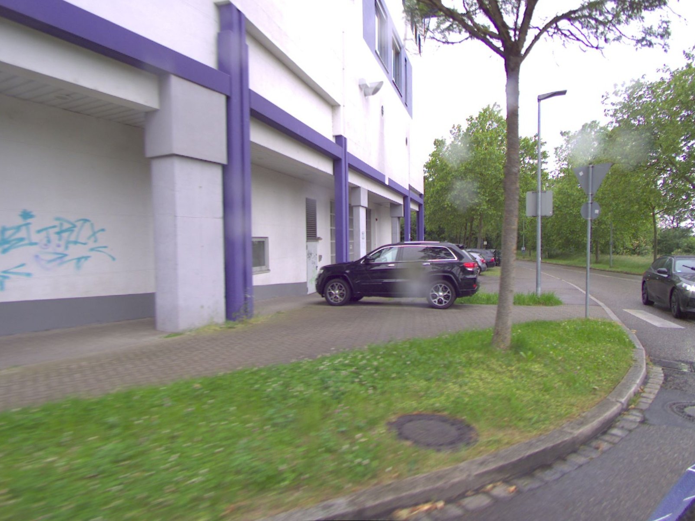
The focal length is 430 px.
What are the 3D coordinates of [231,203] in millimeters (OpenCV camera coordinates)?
(-2321, -1092, 8675)

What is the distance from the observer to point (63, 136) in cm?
793

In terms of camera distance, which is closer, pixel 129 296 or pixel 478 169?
pixel 129 296

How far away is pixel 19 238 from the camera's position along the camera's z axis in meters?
7.36

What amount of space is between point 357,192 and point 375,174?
1504 millimetres

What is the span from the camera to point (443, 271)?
11.2 m

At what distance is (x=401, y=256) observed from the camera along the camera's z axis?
11837 millimetres

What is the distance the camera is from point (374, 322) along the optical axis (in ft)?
28.3

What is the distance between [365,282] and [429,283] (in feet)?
5.72

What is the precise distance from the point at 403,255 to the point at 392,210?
54.8 ft

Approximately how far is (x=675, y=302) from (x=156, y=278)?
12000 mm

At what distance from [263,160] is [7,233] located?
7.38 meters

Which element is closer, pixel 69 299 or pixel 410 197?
pixel 69 299

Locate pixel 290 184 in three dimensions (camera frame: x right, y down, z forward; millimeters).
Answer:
(-2145, -2769, 16243)

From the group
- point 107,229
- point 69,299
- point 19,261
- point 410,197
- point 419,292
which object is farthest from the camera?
point 410,197

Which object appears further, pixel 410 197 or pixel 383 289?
pixel 410 197

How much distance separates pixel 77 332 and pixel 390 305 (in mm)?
7247

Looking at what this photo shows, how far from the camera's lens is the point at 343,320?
8971 millimetres

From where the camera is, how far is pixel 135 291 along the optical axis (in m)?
9.24

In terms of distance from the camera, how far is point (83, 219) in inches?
326

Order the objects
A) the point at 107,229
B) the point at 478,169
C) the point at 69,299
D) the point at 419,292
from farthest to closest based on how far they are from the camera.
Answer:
the point at 478,169, the point at 419,292, the point at 107,229, the point at 69,299

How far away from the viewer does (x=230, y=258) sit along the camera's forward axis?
28.7 ft

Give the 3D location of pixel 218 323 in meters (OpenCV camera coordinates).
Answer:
(-2.47, 1.16, 8.32)
